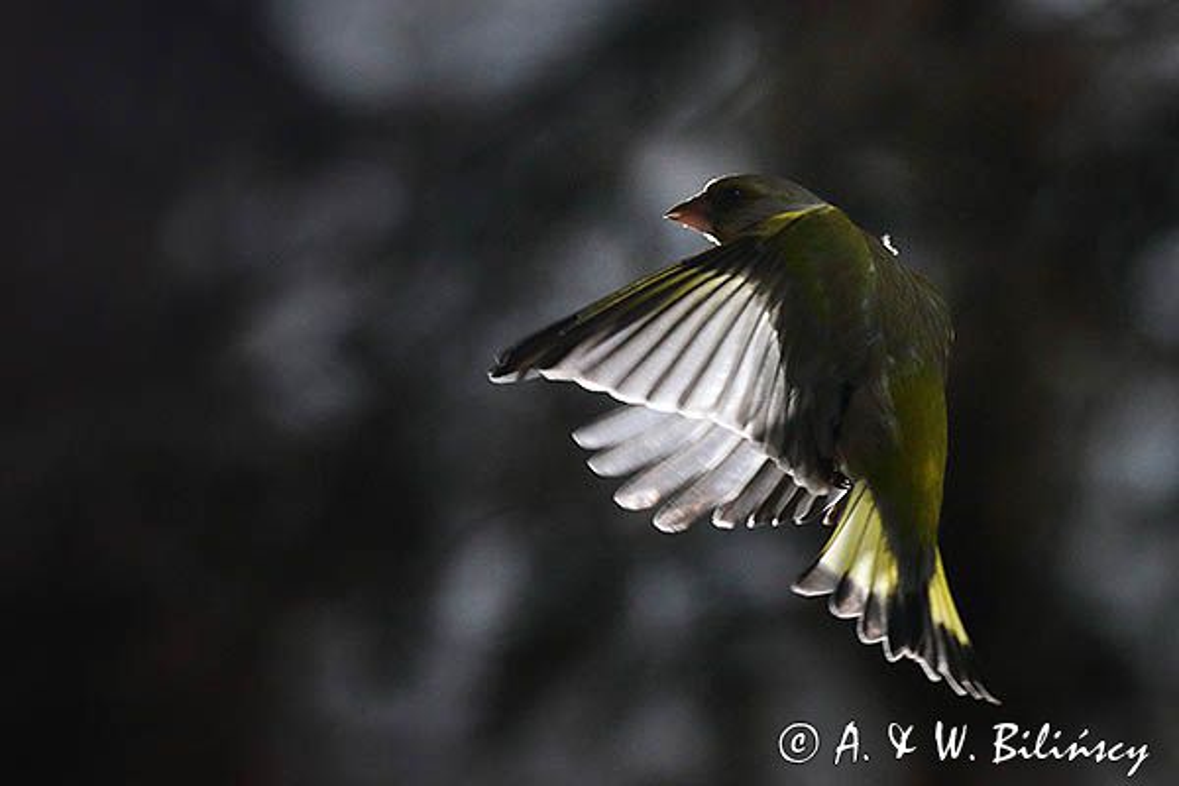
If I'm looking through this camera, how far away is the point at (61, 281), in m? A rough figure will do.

0.84 metres

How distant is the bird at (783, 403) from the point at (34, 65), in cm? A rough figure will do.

36 centimetres

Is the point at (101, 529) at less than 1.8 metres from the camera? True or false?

true

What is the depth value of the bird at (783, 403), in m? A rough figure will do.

0.58 metres

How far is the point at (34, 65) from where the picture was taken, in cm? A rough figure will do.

83 centimetres

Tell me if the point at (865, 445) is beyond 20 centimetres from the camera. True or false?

true

